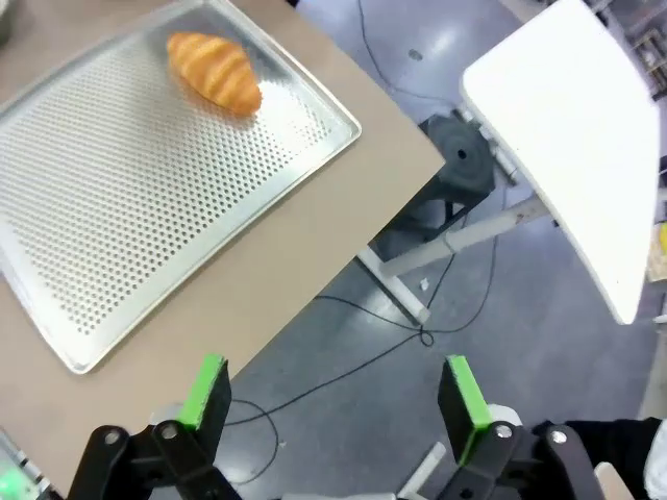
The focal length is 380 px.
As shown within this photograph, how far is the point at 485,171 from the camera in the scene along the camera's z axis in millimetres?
1168

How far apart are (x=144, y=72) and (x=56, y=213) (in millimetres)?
190

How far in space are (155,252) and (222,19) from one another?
1.062 ft

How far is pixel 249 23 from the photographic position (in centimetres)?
41.8

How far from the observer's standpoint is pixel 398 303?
56.15 inches

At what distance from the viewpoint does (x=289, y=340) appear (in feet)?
4.10

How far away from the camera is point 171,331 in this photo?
32.0cm

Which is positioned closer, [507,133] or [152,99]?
[152,99]

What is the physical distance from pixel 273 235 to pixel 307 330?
3.113ft

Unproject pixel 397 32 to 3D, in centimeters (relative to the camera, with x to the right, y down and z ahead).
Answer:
(34.6, -122.2, 178.9)

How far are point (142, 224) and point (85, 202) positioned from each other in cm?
6.6

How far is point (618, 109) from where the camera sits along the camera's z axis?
814 mm

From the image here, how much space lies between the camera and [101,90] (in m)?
0.34

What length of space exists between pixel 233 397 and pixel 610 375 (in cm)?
224.9

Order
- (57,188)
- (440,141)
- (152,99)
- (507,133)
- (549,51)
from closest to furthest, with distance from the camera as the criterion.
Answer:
(57,188) < (152,99) < (507,133) < (549,51) < (440,141)

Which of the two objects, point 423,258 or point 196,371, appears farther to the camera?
point 423,258

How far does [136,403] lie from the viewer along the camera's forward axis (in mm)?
293

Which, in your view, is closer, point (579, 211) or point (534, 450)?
point (534, 450)

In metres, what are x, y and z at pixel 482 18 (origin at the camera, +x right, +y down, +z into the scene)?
(1.060, -1.710, 2.176)

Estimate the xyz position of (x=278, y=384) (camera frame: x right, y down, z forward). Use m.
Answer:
(-0.186, 0.430, 1.205)

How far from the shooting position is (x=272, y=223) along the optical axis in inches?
14.85

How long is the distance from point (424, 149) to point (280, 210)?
0.22 metres

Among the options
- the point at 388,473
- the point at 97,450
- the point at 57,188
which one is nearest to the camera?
the point at 97,450
